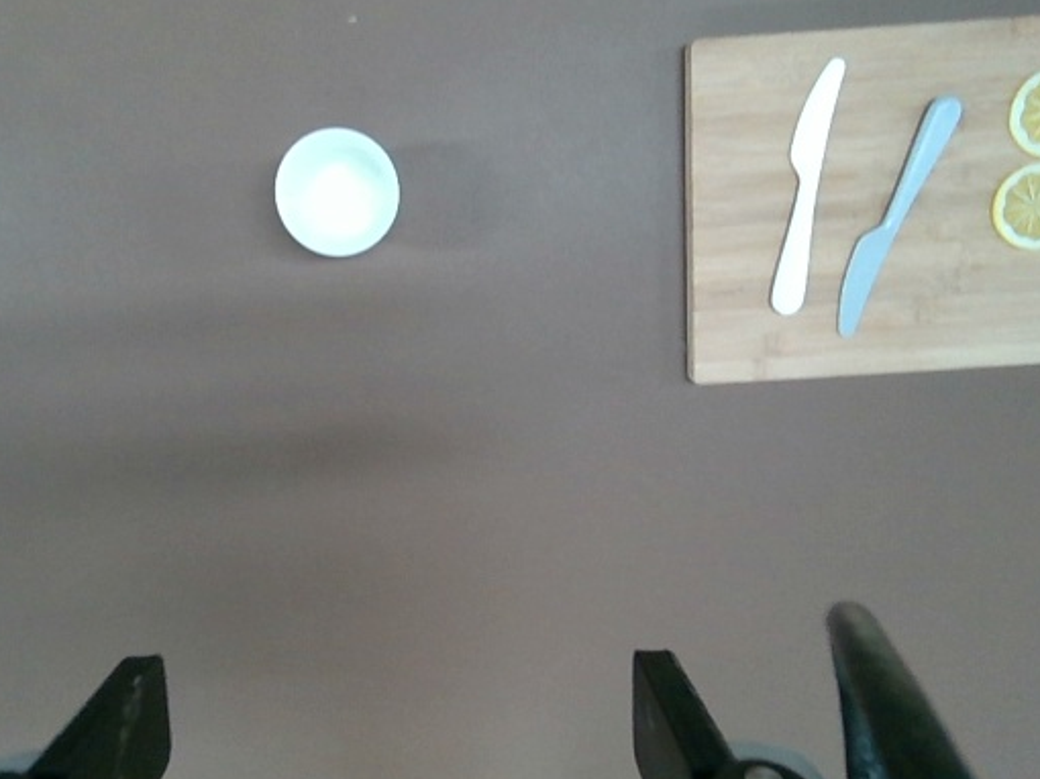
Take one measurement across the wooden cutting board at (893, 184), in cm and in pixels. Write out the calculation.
Real span: about 23.8 cm
Opposite edges: (884, 27), (904, 369)
Span in the image = sqrt((904 - 884)^2 + (369 - 27)^2) = 343 px
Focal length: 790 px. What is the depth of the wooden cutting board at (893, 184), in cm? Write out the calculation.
Depth = focal length * real span / span in the image = 790 * 23.8 / 343 = 54.8 cm
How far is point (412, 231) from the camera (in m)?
0.569
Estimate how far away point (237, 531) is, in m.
0.613
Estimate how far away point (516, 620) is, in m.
0.626
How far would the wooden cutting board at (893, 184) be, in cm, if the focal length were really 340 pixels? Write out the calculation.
Depth = focal length * real span / span in the image = 340 * 23.8 / 343 = 23.6 cm
